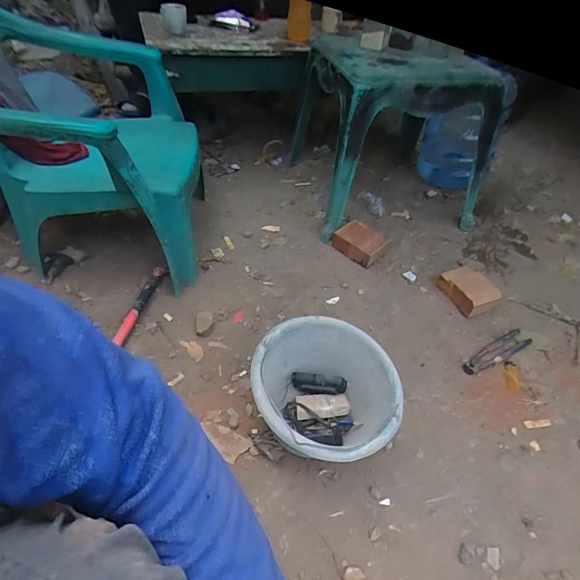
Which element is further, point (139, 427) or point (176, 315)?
point (176, 315)

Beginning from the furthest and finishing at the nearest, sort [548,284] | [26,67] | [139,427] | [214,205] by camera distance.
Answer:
1. [26,67]
2. [214,205]
3. [548,284]
4. [139,427]

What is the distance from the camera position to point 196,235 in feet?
3.541

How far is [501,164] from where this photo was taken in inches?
54.66

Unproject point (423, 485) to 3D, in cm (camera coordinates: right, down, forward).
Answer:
(23.9, 34.8, 66.4)

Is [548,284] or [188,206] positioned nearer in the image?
[188,206]

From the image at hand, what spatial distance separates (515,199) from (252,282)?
0.941 m

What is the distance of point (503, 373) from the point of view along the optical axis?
2.682ft

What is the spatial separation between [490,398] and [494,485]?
178 millimetres

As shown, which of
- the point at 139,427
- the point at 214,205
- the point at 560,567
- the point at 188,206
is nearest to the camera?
the point at 139,427

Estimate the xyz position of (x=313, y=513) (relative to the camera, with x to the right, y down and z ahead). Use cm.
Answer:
(4.0, 37.8, 62.9)

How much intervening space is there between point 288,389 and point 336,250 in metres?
0.456

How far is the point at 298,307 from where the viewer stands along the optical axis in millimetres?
930

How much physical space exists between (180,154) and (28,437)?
35.38 inches

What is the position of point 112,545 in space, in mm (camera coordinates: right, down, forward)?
(-82, 119, 173)

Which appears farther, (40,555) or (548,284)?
(548,284)

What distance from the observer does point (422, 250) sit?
3.580 feet

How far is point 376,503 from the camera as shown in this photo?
2.112ft

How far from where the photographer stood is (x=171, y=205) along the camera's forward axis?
0.769 metres

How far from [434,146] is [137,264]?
3.398 ft

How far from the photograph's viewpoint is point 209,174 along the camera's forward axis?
1.288 metres

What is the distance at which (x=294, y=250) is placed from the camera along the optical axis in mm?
1057

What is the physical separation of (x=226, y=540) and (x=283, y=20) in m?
1.347
